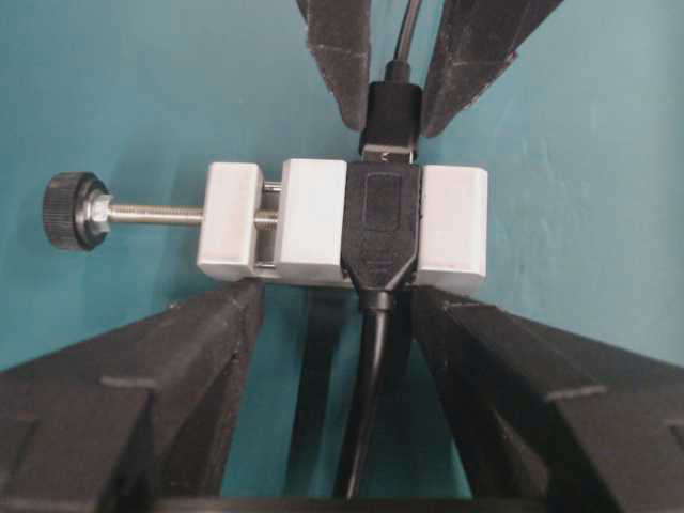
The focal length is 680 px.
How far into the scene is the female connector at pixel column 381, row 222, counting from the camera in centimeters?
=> 15.7
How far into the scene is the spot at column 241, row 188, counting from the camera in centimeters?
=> 16.3
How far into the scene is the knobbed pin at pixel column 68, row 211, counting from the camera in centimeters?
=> 16.3
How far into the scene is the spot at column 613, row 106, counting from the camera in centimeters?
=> 18.5
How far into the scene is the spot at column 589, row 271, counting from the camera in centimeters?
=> 17.2
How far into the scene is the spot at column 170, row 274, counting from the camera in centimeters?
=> 17.7
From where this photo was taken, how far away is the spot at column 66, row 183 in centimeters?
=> 16.5
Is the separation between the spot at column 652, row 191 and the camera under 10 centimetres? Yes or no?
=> No.
